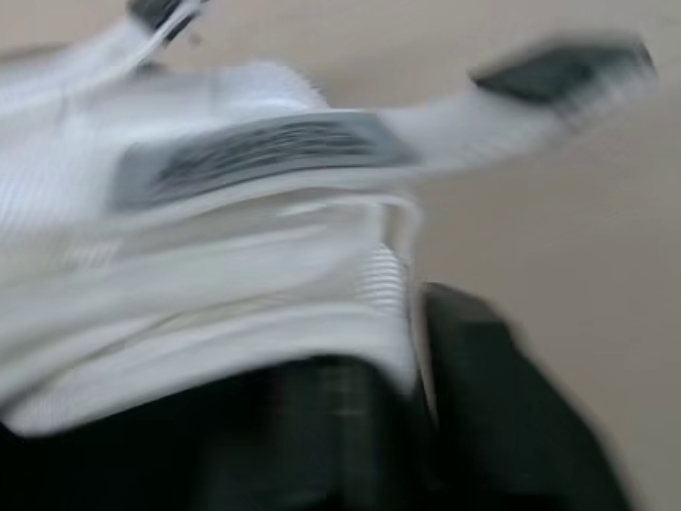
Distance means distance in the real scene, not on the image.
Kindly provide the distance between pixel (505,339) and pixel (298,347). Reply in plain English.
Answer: The straight-line distance between pixel (505,339) and pixel (298,347) is 2.5 centimeters.
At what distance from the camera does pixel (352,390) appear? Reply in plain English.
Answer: The image puts pixel (352,390) at a depth of 6.9 centimeters.
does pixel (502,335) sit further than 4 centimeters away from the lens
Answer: yes
